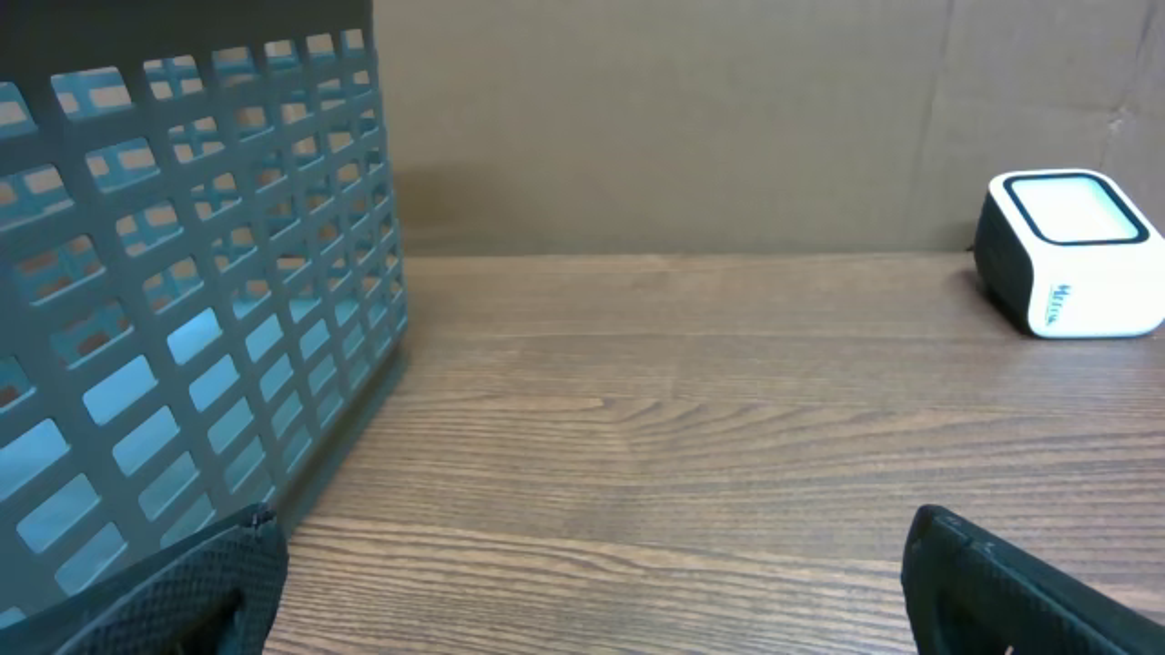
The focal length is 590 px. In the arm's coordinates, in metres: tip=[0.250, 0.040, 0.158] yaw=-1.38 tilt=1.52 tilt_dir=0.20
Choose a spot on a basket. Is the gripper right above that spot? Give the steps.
Basket: pixel (204, 321)
Where the gripper would land: below the image
Error right in the image ≈ -0.165 m
Error up in the image ≈ 0.153 m
Image right, in the arm's axes = (cos(yaw), sin(yaw)) = (cos(-1.38), sin(-1.38)) = (0.190, -0.982)
Image up, in the arm's axes = (-sin(yaw), cos(yaw)) = (0.982, 0.190)
Move = error right · image right + error up · image up = -0.165 · (0.190, -0.982) + 0.153 · (0.982, 0.190) = (0.119, 0.191) m
Target = tip + move = (0.250, 0.040) + (0.119, 0.191) = (0.369, 0.231) m
Length of the move = √(0.119² + 0.191²) = 0.225 m
Lined up (within 0.02 m)? 0.225 ≥ 0.02, so no
